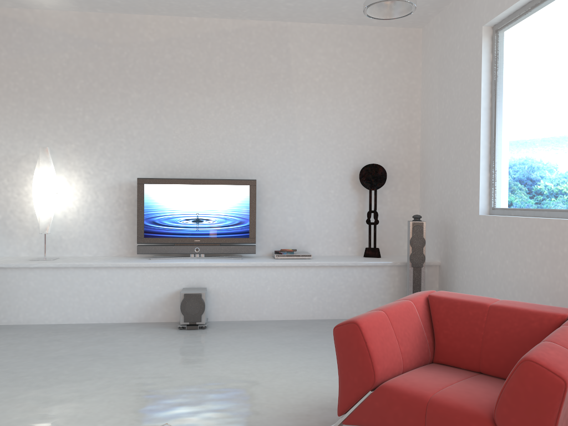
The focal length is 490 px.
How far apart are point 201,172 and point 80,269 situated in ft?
5.72

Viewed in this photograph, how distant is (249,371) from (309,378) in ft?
1.54

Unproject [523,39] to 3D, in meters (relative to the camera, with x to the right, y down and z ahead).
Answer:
(2.07, -1.50, 4.25)

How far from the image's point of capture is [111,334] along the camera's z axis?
15.7 ft

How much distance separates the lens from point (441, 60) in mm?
5605

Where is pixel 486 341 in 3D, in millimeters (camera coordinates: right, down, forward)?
(1129, 715, 2738)

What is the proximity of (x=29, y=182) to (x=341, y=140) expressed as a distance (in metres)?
3.73

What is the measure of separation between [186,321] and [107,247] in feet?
5.03

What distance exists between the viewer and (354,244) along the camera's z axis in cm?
614

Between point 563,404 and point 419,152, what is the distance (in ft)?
15.0

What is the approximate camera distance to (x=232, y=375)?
3.69 m

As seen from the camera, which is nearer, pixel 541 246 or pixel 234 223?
pixel 541 246

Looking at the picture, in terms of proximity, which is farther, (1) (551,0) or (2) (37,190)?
(2) (37,190)

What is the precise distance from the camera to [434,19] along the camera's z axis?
5.80 meters

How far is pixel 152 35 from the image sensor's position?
5.81m

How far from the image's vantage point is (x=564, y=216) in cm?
367

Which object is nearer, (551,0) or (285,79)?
(551,0)

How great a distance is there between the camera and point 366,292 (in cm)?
555

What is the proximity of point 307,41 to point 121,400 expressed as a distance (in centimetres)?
455

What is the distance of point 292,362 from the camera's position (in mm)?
4009

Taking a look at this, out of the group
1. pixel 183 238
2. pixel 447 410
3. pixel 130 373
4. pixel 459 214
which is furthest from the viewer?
pixel 183 238

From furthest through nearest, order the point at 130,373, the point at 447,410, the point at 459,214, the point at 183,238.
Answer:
the point at 183,238 → the point at 459,214 → the point at 130,373 → the point at 447,410

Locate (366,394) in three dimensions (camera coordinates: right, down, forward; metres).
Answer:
(0.43, 0.94, 2.56)
